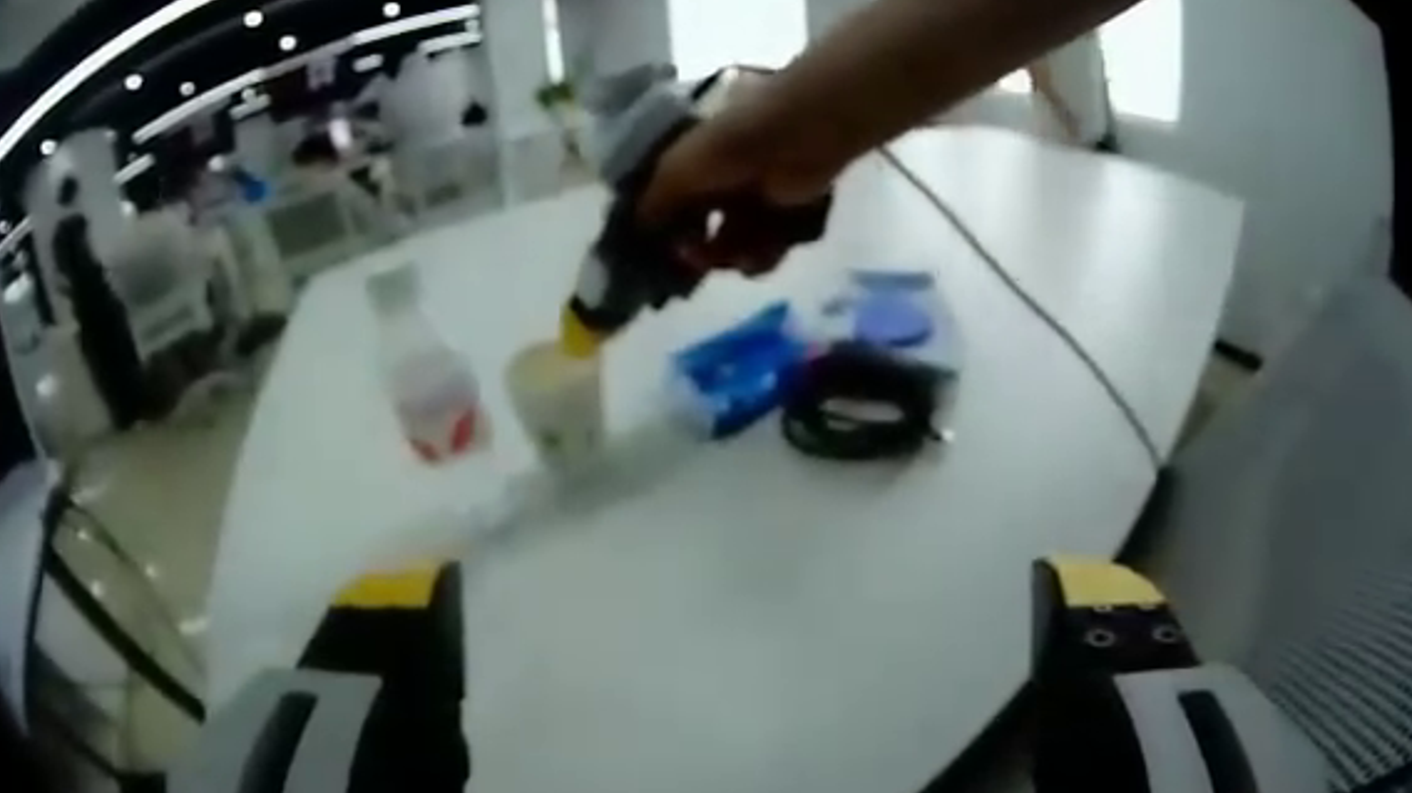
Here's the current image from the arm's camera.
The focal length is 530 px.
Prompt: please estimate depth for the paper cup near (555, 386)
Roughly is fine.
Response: around 0.31 m

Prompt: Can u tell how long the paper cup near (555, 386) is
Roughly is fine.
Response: around 0.09 m

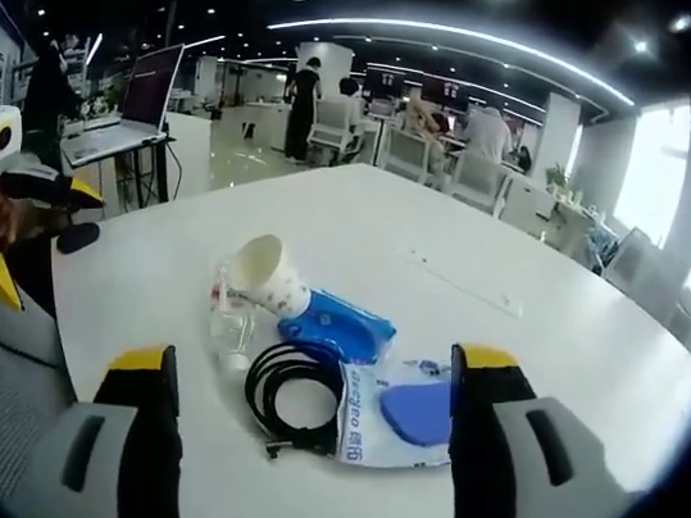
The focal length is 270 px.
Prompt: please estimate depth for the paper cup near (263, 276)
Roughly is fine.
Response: around 0.26 m

